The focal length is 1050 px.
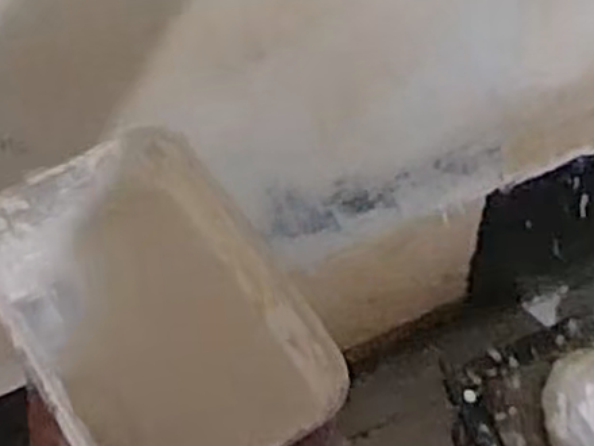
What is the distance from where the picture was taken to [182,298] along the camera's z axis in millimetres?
505

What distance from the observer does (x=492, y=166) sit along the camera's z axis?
1.08 meters

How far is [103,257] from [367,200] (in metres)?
0.55

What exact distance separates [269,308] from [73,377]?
0.10 meters

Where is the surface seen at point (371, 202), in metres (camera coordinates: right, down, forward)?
(0.074, -0.020, 1.033)

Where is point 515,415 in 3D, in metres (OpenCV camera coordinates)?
(0.233, 0.206, 1.115)

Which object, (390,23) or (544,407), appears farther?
(544,407)

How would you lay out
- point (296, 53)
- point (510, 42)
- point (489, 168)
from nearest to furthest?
point (296, 53) < point (510, 42) < point (489, 168)

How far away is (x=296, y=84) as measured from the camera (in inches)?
31.55

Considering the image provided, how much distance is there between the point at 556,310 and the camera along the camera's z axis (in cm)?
157.4

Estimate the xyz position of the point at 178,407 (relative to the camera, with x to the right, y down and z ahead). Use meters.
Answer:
(-0.055, 0.086, 0.493)

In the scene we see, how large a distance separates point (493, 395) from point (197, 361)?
69.2cm

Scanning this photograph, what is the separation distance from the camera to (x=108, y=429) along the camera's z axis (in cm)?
48.4

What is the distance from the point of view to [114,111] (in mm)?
730

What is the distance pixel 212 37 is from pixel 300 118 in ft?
0.50

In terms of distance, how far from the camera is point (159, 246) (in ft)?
1.67

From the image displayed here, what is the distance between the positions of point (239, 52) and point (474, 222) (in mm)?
522

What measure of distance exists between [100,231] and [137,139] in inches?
1.86

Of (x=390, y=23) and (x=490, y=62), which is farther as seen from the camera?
(x=490, y=62)

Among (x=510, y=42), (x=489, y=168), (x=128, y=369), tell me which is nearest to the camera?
(x=128, y=369)

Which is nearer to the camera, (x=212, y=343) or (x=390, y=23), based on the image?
(x=212, y=343)

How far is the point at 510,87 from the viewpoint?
948 millimetres

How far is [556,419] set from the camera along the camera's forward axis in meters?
1.07
